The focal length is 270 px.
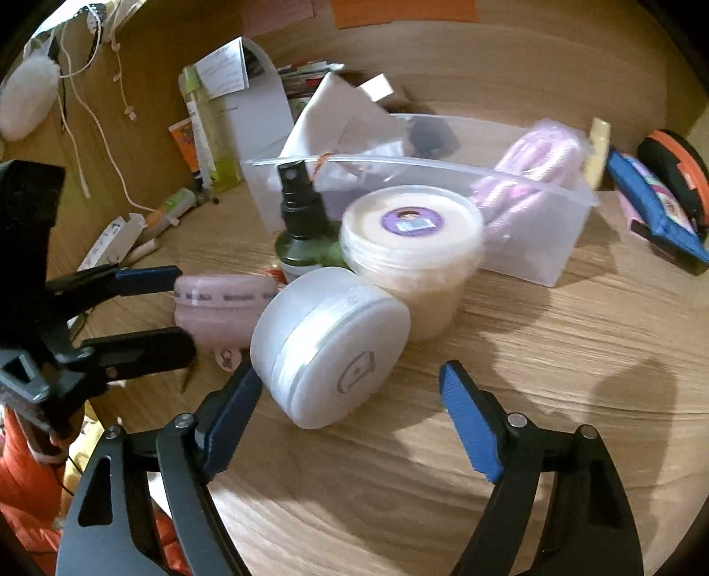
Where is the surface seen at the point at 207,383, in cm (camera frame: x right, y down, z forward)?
(-8.8, 5.5, 14.8)

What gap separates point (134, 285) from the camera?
152 mm

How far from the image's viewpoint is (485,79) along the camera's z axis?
253mm

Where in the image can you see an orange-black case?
[675, 173]

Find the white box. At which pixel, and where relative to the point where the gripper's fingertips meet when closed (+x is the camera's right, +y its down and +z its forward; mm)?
[330,346], offset (-7, -21, -46)

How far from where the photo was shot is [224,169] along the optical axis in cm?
35.9

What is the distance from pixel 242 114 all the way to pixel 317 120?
22.8 cm

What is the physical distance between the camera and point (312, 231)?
0.132 meters

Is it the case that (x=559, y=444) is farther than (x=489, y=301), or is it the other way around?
(x=489, y=301)

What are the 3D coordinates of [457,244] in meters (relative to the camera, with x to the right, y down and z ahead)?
(0.044, -0.020, 0.104)

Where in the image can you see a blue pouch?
(656, 208)

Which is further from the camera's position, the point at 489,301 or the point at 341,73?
the point at 341,73

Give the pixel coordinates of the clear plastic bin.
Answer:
[522, 221]

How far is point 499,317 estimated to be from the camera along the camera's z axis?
149mm

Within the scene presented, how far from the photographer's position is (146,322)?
0.647 feet

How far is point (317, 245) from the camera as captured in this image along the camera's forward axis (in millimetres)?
133

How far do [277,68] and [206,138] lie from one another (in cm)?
18.2

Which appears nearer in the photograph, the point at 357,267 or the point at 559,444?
the point at 559,444

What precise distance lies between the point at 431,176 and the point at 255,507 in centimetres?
19.9

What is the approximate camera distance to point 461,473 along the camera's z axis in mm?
95

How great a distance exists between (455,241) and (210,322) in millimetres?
116
